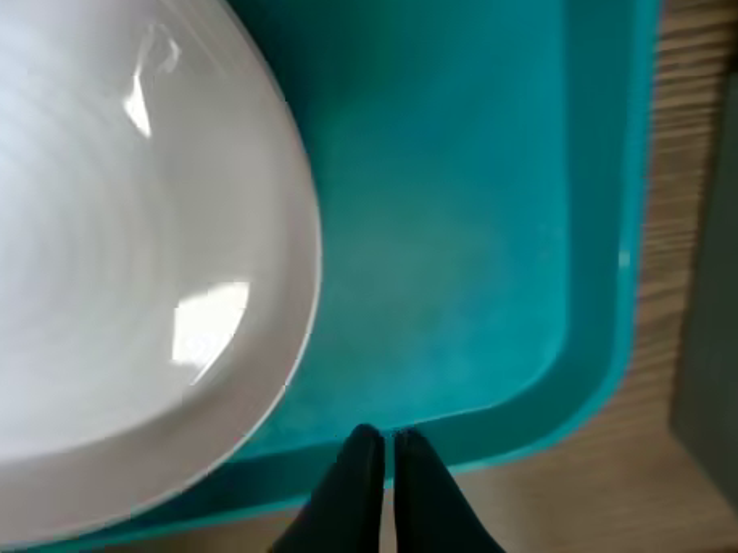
[request] Based on this wrist cam shot, is the white bowl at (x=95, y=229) left of where the TCP is now?
[reply] yes
[request] What left-right shift would put the TCP in line with the teal plastic serving tray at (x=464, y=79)? Use mm.
[reply] right: 20
[request] How much do I need to move up or down, in my own frame, to center the gripper on the teal plastic serving tray? Use mm.
[reply] up: 56
[request] Where does the white bowl lie vertically with respect to the gripper's line of approach, according to the wrist camera? Use mm.
[reply] up: 20
[request] If the end effector travels 30 millimetres straight along where it's pointed, does it stop short of the teal plastic serving tray?
[reply] yes
